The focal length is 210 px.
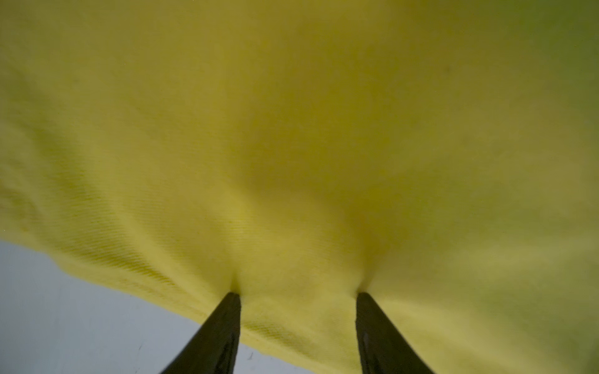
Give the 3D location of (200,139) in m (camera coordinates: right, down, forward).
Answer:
(-0.035, -0.016, 0.073)

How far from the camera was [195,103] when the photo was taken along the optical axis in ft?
0.230

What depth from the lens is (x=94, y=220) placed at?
85 millimetres

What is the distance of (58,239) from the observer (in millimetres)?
88

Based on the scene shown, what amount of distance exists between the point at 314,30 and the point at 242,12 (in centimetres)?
2.2

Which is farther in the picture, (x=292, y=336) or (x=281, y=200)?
(x=292, y=336)

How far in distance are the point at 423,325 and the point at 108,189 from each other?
5.90 inches

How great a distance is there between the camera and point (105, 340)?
12.8 centimetres

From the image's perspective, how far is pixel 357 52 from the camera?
6.5 centimetres

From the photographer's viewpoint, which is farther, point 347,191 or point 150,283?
point 150,283

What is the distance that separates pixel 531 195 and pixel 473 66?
0.049m

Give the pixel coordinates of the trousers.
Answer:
(292,162)

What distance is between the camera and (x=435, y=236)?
0.084m

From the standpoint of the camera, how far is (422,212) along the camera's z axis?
0.081 meters

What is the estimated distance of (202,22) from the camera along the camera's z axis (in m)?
0.061

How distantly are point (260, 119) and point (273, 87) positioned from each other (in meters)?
0.010

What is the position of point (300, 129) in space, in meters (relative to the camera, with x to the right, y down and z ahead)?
(0.001, -0.019, 0.074)
